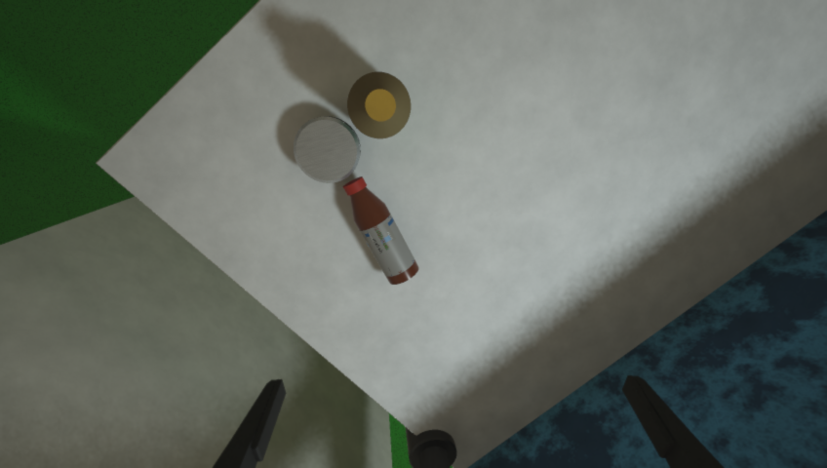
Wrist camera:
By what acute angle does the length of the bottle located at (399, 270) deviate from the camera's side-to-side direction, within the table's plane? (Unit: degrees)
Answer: 64
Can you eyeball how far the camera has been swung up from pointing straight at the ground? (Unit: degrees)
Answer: 19
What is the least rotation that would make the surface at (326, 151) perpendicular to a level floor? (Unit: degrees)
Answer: 90
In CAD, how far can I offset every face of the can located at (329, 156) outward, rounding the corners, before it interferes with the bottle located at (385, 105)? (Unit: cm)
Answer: 0.9
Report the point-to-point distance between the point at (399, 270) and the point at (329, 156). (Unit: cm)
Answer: 18.2
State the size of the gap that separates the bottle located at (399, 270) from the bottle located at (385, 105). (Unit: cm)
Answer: 5.8
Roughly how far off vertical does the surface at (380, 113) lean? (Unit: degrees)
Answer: 90
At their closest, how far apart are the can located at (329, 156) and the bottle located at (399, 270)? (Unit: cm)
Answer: 0.9
